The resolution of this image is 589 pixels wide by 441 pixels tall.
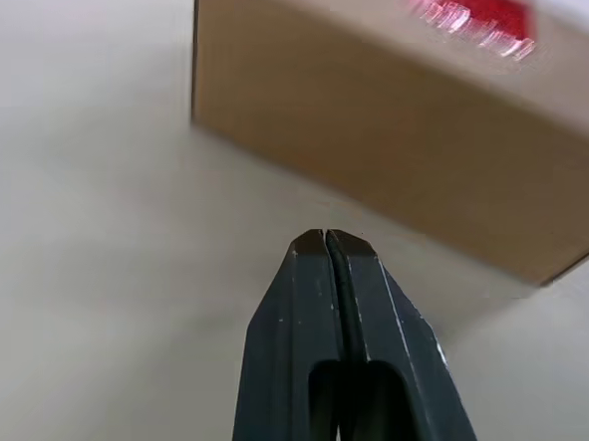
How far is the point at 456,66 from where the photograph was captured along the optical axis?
0.364 feet

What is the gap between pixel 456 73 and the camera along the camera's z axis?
4.35 inches

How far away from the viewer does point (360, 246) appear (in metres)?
0.08

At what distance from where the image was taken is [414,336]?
0.197ft

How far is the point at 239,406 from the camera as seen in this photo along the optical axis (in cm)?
5.5

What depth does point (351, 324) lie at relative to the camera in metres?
0.06

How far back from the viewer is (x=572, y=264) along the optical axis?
0.14 metres

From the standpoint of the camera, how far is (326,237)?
3.36 inches
